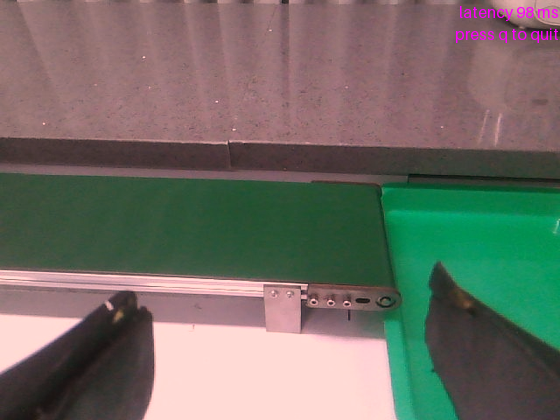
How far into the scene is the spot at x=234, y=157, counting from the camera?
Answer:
About 0.534 m
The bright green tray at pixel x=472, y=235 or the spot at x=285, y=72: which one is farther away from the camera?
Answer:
The spot at x=285, y=72
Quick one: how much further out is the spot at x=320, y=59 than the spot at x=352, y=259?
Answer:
About 0.335 m
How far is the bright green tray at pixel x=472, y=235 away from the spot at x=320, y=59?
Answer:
About 0.390 m
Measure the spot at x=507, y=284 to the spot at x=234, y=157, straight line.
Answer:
About 0.339 m
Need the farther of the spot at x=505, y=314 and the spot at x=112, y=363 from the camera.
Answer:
The spot at x=505, y=314
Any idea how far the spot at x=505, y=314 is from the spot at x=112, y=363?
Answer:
About 0.436 m
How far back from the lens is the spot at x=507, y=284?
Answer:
About 0.462 m
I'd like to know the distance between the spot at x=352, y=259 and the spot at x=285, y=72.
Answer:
About 0.391 m
